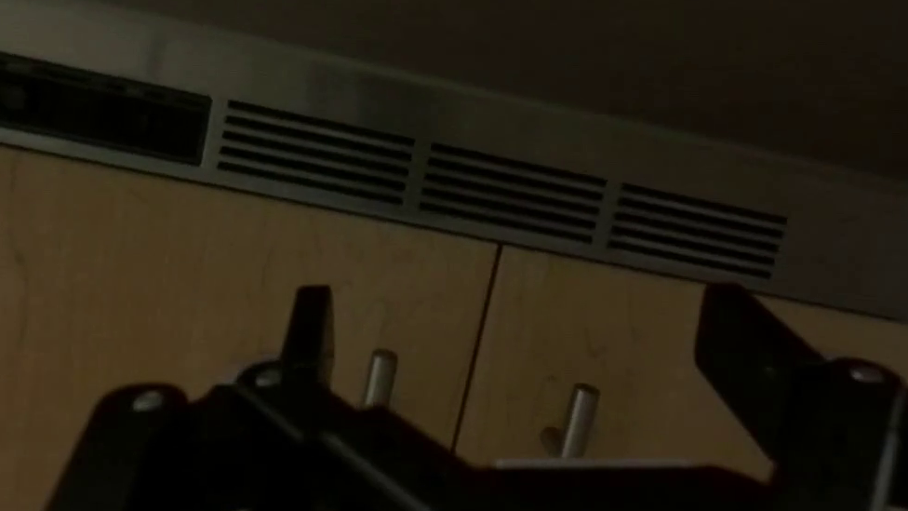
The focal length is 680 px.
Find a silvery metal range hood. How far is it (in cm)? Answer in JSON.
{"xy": [342, 135], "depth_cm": 29.3}
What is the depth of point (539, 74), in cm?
27.0
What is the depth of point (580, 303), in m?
0.32
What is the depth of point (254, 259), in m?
0.30
